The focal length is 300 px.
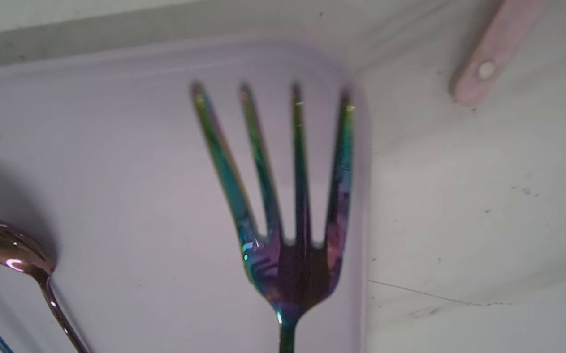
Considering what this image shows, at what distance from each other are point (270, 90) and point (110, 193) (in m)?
0.084

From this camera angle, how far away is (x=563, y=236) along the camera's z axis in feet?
0.448

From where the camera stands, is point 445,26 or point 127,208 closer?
point 445,26

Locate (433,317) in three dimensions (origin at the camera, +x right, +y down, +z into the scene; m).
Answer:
(0.085, 0.075, 0.163)

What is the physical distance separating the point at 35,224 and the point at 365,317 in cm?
17.6

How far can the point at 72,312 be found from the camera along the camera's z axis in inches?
6.84

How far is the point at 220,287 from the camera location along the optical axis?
0.158m

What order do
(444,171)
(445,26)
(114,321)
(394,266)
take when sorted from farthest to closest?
(114,321)
(394,266)
(444,171)
(445,26)

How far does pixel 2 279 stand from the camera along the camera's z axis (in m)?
0.166

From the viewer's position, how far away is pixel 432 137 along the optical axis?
0.397ft

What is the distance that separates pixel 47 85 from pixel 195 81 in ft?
0.189

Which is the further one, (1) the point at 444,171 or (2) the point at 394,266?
(2) the point at 394,266

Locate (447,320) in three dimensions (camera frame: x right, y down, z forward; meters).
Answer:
(0.093, 0.077, 0.163)

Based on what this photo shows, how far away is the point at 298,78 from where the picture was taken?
4.44 inches

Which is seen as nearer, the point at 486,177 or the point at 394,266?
the point at 486,177

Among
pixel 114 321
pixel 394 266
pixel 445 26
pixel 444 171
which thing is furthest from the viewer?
pixel 114 321

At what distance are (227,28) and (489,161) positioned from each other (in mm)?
114

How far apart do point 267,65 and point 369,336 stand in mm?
151

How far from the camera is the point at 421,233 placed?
5.52 inches

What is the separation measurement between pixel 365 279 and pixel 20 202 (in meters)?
0.170

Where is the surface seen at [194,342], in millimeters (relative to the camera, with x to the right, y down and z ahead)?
(-54, 95, 179)

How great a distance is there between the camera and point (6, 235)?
14.1 centimetres

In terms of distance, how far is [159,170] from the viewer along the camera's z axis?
131mm
